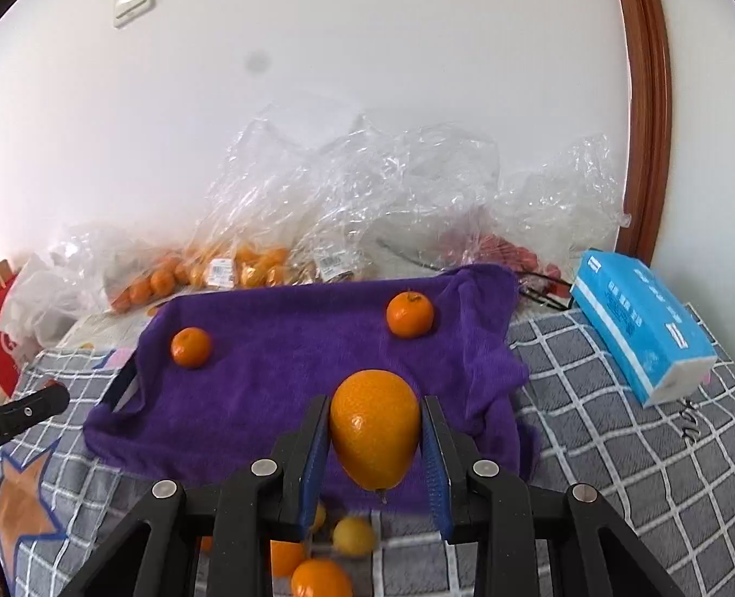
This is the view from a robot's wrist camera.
Of the pair the oval orange fruit at pixel (x=374, y=428) and the blue tissue pack at pixel (x=645, y=326), the one farther out is the blue tissue pack.
Point (x=505, y=74) has a depth from the camera of 0.359 m.
Straight-line distance, the blue tissue pack at pixel (x=645, y=326) to point (x=426, y=162): 0.222 m.
Between point (x=493, y=358) and point (x=438, y=332), the one closer to the camera is point (x=493, y=358).
